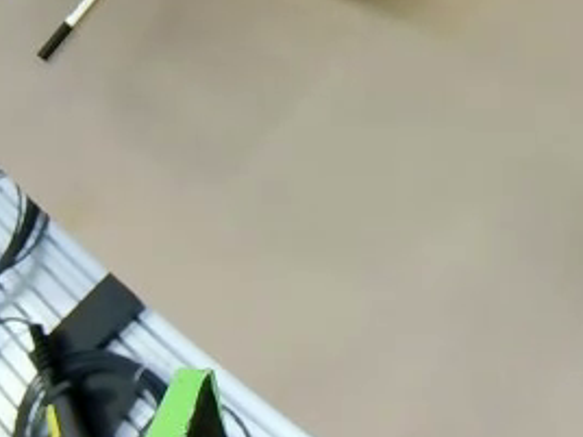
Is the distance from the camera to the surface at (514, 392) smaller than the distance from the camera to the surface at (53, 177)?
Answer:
Yes.
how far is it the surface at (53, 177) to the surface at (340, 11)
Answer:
33.8 cm.
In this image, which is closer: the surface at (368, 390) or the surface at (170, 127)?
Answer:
The surface at (368, 390).
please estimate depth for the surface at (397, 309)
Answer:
62.8 cm.
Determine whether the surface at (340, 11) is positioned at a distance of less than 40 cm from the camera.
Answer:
No.
